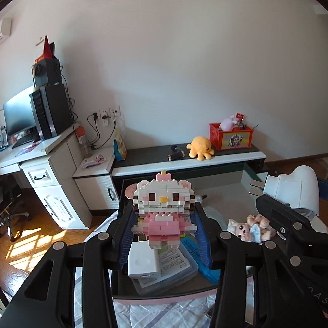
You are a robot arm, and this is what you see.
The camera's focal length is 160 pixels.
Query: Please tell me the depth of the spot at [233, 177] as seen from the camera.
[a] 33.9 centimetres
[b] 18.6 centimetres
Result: a
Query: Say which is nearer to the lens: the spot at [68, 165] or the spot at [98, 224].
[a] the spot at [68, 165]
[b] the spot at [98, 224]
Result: a
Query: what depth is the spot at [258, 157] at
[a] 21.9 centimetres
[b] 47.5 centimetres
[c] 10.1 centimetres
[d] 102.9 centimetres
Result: d
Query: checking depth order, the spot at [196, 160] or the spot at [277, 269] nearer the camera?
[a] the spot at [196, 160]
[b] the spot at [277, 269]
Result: b
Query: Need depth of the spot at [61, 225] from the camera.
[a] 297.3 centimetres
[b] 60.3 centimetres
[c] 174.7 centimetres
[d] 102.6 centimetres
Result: d
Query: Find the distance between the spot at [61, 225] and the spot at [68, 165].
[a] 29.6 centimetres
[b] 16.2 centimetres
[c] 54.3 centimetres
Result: c
